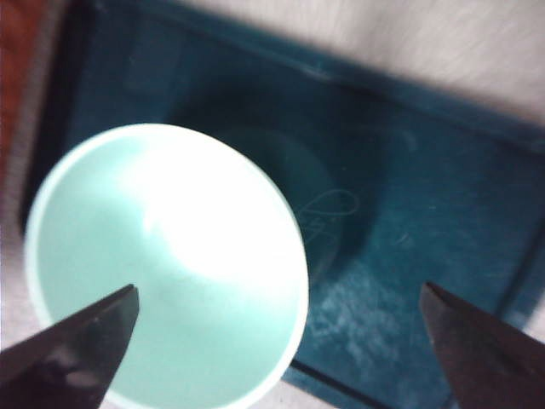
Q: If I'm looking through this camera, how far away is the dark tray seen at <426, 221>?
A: 177 mm.
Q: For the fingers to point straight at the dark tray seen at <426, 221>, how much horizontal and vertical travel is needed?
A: Right 67 mm, up 0 mm.
